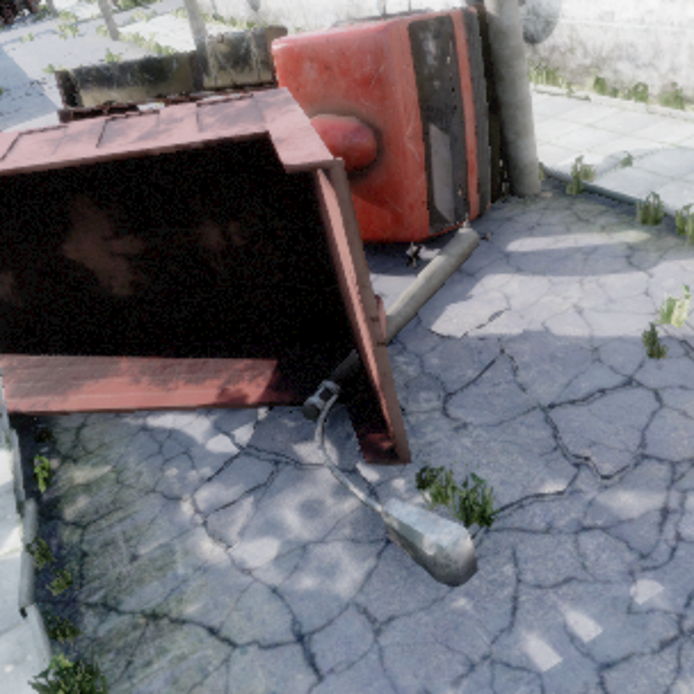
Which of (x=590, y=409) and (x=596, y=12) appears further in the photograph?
(x=596, y=12)

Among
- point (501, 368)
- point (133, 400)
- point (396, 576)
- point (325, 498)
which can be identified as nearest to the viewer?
point (396, 576)

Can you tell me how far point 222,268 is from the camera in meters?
9.01

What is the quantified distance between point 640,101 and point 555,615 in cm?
1152

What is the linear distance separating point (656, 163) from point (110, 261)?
8.52 meters

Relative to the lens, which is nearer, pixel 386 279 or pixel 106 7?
pixel 386 279

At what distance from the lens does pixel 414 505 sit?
6240 mm

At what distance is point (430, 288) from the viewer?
30.9 feet

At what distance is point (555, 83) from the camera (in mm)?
15674

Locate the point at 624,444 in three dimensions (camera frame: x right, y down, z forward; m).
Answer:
(2.56, 0.88, 6.65)

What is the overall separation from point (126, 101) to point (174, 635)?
10.5 m

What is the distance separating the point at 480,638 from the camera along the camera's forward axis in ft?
17.8

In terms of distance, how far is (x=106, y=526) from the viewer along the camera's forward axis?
7365 mm

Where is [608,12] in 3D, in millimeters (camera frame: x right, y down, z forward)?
(5205, -6642, 14207)

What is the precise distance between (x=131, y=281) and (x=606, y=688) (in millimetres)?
7119

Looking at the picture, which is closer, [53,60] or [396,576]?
[396,576]

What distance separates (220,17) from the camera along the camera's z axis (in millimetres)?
34268

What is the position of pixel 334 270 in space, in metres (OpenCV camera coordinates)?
(-0.12, -0.85, 8.01)

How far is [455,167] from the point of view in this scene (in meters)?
10.3

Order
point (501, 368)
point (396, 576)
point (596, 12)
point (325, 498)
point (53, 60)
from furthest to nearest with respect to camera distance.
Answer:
point (53, 60) → point (596, 12) → point (501, 368) → point (325, 498) → point (396, 576)

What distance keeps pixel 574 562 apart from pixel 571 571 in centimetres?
9

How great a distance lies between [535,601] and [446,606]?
68 centimetres

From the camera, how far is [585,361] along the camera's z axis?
7821mm
